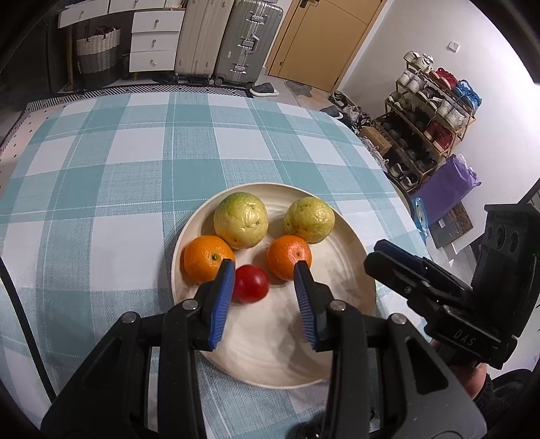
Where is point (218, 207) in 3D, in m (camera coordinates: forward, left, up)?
(0.169, 0.038, 0.003)

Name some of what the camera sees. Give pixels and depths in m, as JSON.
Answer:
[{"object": "small tomatoes", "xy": [250, 283], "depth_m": 0.147}, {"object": "plate", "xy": [351, 243], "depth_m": 0.220}]

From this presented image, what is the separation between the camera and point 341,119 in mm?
1511

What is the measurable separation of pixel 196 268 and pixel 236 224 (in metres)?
0.044

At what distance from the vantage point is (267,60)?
166.7cm

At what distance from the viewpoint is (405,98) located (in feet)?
3.995

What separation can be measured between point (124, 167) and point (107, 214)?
6.6cm

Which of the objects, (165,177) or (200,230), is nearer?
(200,230)

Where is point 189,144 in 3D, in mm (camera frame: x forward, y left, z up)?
(253, 100, 89)

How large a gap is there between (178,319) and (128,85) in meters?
1.623

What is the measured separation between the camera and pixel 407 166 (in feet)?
4.379

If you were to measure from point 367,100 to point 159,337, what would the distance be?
2443 millimetres

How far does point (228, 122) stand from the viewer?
308mm

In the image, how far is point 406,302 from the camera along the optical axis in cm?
22.1

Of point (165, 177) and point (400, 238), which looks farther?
point (400, 238)

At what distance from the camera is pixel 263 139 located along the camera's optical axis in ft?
1.013

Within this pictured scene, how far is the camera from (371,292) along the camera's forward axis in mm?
184

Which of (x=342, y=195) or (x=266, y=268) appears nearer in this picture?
(x=266, y=268)
